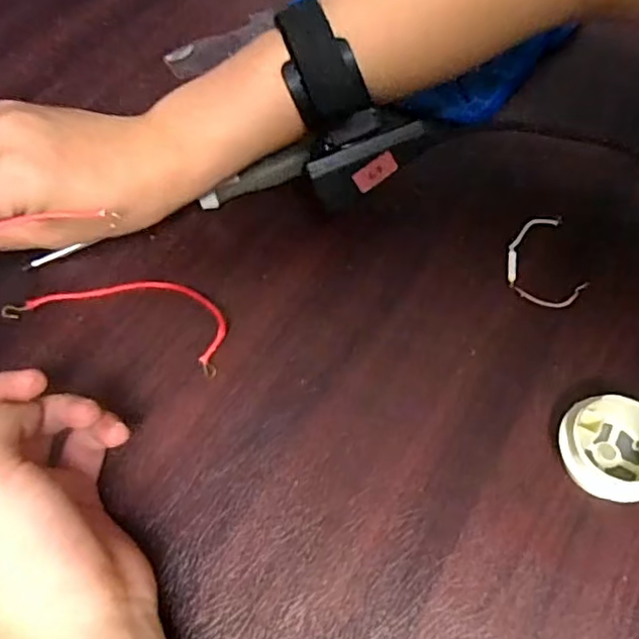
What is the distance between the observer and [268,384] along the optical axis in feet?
1.021

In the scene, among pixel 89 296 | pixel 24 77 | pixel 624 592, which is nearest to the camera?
pixel 624 592

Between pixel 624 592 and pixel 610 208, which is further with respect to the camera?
pixel 610 208

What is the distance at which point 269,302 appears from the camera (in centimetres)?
33.5

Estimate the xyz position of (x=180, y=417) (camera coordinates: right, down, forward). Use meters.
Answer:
(-0.066, 0.047, 0.306)

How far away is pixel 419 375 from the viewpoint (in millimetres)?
308

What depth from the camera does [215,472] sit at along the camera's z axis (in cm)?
29.3

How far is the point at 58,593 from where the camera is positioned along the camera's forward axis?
7.95 inches

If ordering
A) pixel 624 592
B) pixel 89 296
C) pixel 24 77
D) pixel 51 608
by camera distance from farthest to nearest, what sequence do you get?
1. pixel 24 77
2. pixel 89 296
3. pixel 624 592
4. pixel 51 608

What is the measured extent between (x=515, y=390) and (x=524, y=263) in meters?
0.075

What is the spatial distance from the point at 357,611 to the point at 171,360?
14.7cm

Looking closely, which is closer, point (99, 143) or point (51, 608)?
point (51, 608)

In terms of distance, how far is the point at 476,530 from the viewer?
27.2 cm

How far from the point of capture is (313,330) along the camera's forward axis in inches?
12.80

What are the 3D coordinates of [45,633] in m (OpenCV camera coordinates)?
(-0.082, 0.095, 0.197)

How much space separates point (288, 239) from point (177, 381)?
0.325 ft

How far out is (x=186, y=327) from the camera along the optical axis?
0.327 metres

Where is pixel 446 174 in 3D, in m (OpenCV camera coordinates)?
(0.073, -0.083, 0.352)

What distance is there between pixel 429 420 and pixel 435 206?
12.5cm

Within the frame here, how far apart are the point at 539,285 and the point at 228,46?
10.85 inches

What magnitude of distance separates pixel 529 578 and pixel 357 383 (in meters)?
0.115

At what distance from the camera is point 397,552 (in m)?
0.269

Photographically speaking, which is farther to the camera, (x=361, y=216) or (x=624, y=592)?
(x=361, y=216)
